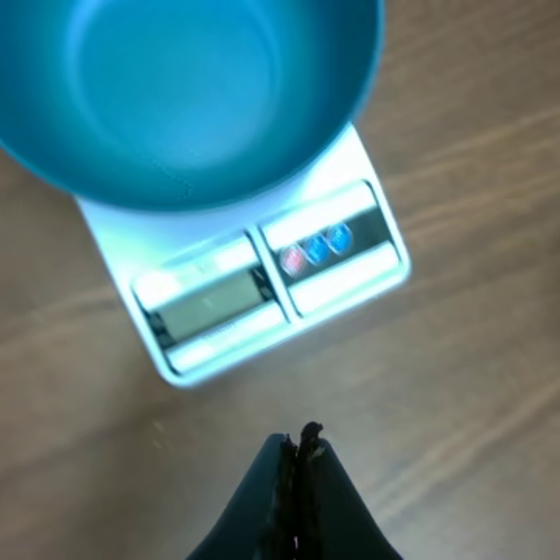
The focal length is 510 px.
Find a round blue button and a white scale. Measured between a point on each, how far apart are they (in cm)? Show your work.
Round blue button: at (341, 235), depth ≈ 28.2 cm
White scale: at (234, 274), depth ≈ 27.1 cm
Offset in the image plane ≈ 6.2 cm
Depth offset = 28.2 − 27.1 = 1.1 cm
Straight-line distance = √(offset in the image plane² + depth offset²) = √(6.2² + 1.1²) = 6.3 cm
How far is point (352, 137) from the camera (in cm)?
28.3
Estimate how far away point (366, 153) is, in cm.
30.7
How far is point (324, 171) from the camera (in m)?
0.279
